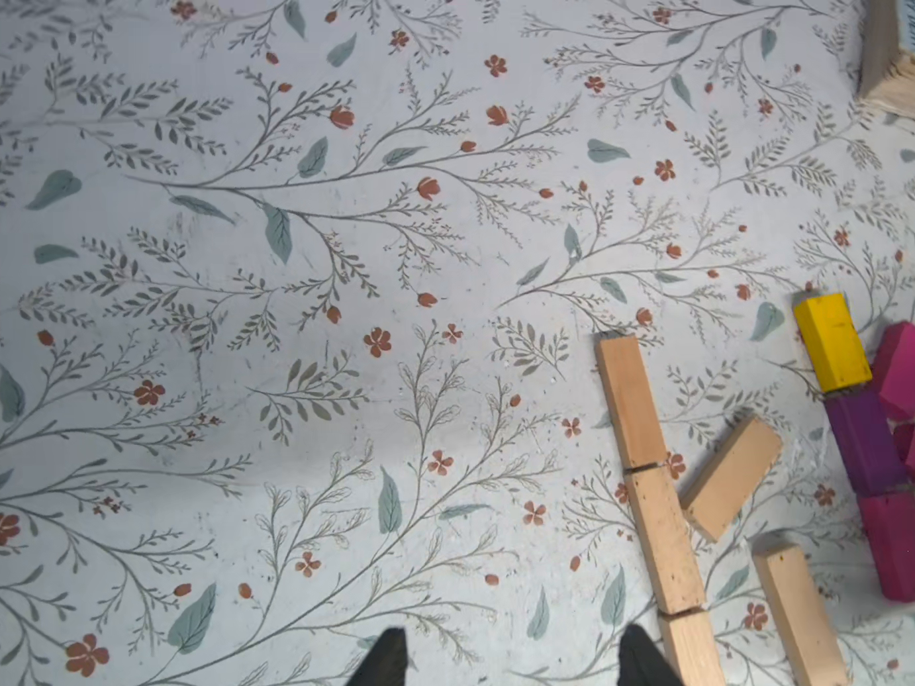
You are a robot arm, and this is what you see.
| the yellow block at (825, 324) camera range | 29.7 cm |
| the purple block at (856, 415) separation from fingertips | 29.8 cm |
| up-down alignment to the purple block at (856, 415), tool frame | down 5.3 cm |
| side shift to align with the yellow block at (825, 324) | right 21.1 cm |
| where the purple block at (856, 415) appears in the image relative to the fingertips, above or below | above |
